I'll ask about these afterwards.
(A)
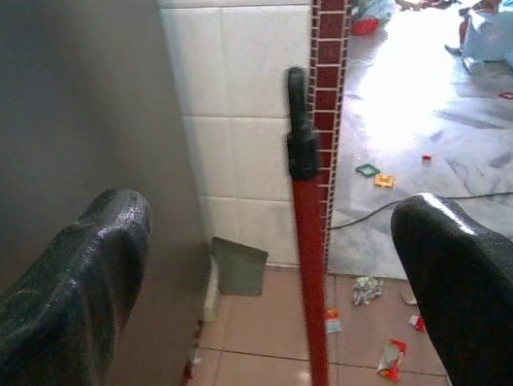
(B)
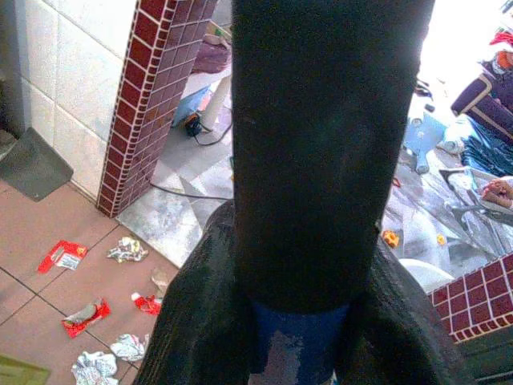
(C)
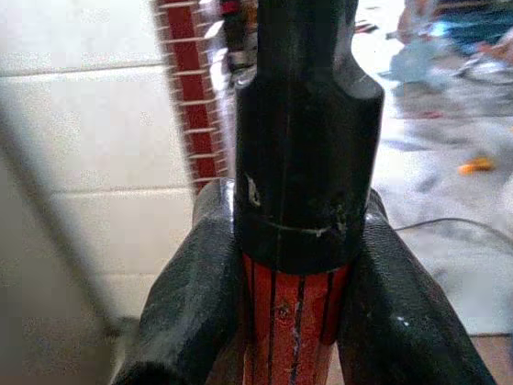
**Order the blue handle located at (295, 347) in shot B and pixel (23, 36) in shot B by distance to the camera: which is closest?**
The blue handle located at (295, 347) in shot B, I think.

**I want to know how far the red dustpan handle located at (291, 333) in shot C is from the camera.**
72 mm.

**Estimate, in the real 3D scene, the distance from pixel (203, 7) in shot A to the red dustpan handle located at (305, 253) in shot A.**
About 643 mm, straight-line.

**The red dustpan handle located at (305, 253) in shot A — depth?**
Roughly 322 mm.

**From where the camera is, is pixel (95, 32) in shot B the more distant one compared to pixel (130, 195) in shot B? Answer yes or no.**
No.

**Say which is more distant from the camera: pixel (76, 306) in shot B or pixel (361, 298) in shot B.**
Pixel (76, 306) in shot B is the farther one.

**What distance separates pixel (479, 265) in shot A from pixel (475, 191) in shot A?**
Around 1576 mm, point to point.

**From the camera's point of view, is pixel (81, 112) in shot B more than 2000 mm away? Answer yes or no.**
No.

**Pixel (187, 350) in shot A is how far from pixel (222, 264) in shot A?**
Close to 296 mm.

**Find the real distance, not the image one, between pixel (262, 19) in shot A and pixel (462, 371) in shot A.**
About 800 mm apart.

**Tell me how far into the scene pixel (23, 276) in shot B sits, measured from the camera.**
Close to 803 mm.

